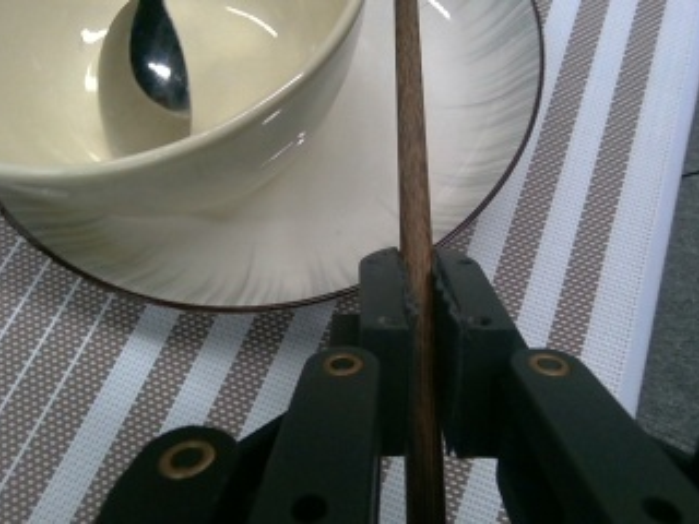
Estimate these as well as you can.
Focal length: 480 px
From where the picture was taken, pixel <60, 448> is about 14 centimetres away.
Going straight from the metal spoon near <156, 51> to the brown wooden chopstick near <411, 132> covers 8 centimetres.
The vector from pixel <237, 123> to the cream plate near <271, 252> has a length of 6 centimetres.
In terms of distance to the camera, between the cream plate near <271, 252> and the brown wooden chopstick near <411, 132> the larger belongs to the cream plate.
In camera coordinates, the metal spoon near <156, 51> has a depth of 13 centimetres.
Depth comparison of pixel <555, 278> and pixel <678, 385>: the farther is pixel <678, 385>.
